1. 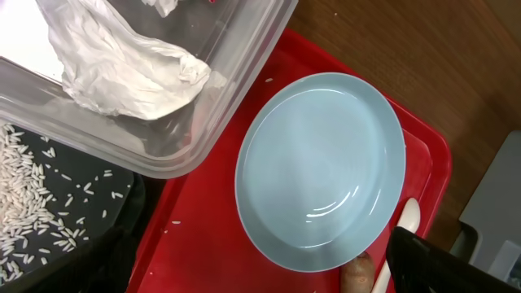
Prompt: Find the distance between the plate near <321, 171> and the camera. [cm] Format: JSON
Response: {"result_cm": 26.4}

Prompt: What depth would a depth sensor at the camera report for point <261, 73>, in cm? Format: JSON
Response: {"result_cm": 23.0}

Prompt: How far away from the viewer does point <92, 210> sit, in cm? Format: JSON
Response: {"result_cm": 19.3}

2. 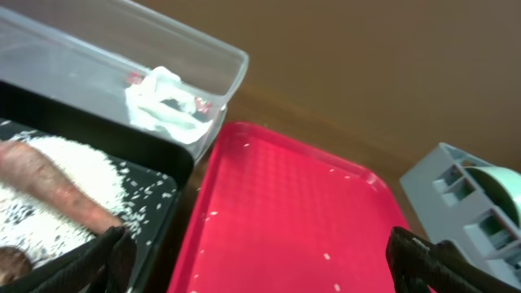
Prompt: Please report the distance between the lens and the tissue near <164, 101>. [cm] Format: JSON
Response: {"result_cm": 35.9}

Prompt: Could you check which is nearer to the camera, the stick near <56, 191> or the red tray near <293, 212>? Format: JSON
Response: {"result": "stick"}

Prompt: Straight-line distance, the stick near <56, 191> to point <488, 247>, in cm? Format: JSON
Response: {"result_cm": 48.9}

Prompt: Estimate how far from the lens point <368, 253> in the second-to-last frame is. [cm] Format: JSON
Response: {"result_cm": 30.3}

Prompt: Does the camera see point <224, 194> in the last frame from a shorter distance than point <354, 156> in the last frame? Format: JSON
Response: {"result": true}

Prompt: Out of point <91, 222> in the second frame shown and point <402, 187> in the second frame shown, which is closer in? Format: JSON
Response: {"result": "point <91, 222> in the second frame shown"}

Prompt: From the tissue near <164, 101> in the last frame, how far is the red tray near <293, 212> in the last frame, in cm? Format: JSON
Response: {"result_cm": 22.7}

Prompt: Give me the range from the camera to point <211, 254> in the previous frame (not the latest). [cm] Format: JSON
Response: {"result_cm": 23.3}

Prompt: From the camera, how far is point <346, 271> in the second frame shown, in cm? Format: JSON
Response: {"result_cm": 29.5}

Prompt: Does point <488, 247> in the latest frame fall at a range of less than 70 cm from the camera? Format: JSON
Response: {"result": true}

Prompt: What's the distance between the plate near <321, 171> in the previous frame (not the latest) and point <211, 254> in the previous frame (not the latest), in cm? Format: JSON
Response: {"result_cm": 13.0}

